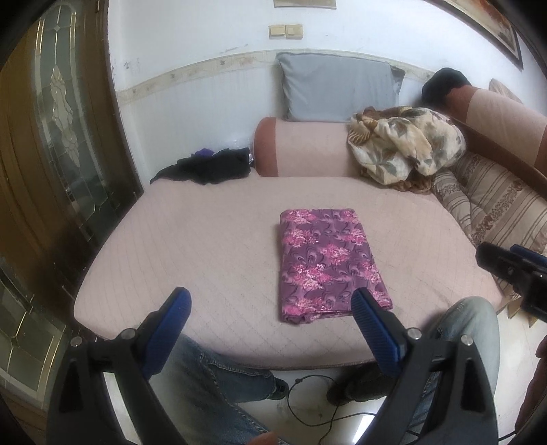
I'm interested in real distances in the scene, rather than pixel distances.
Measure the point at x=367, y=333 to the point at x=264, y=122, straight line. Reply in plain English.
1010 mm
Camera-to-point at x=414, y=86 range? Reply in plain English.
I'd estimate 773 mm.
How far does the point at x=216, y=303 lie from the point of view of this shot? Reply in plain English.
Approximately 390 mm.
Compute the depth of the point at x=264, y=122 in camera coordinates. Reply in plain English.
I'd estimate 917 mm.
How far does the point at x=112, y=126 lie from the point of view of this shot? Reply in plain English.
Its depth is about 843 mm.
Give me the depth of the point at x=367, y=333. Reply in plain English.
It's about 86 mm away.
